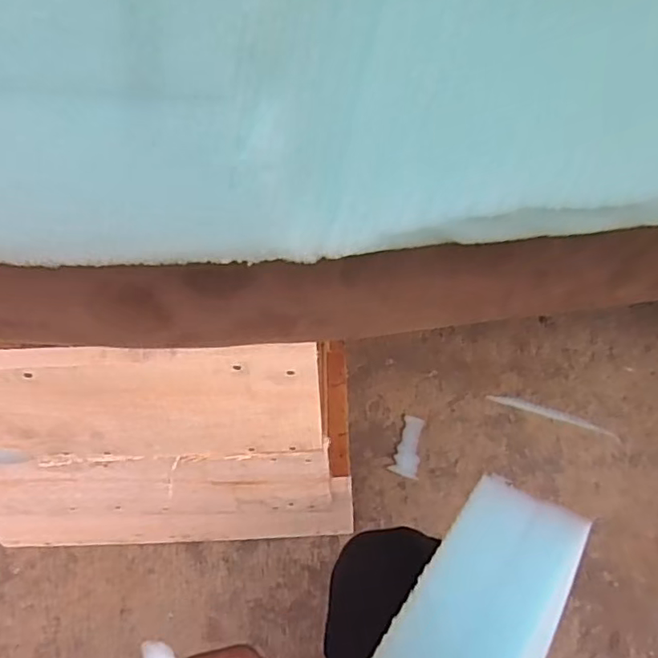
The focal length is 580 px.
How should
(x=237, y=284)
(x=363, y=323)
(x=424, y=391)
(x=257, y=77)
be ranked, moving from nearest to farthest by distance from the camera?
(x=257, y=77), (x=237, y=284), (x=363, y=323), (x=424, y=391)

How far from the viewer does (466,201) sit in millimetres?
176

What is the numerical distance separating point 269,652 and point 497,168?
2.319 ft

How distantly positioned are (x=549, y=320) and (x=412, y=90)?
928mm

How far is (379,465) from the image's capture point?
2.761 ft

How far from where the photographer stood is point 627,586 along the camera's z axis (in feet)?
2.437

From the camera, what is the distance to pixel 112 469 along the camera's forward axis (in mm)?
558

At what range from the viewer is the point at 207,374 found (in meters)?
0.432

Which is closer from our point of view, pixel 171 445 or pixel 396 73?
pixel 396 73

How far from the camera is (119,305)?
14.58 inches

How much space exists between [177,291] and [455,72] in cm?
25.5

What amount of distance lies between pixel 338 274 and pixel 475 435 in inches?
22.84

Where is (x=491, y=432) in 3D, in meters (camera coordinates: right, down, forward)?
(0.245, 0.157, 0.878)

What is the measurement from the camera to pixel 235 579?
75.6 centimetres

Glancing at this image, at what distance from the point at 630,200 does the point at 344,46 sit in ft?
0.366

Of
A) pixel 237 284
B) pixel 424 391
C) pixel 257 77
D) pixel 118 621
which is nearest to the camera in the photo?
pixel 257 77

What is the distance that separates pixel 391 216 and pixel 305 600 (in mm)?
677

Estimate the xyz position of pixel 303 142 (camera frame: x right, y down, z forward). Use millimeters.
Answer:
(-7, -49, 154)

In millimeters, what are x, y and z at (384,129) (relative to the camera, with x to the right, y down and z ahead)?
(15, -53, 156)

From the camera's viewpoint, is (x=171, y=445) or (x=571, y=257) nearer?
(x=571, y=257)

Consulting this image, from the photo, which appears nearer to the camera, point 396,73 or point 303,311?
point 396,73

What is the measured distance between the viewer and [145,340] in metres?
0.402

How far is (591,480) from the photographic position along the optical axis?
2.715ft
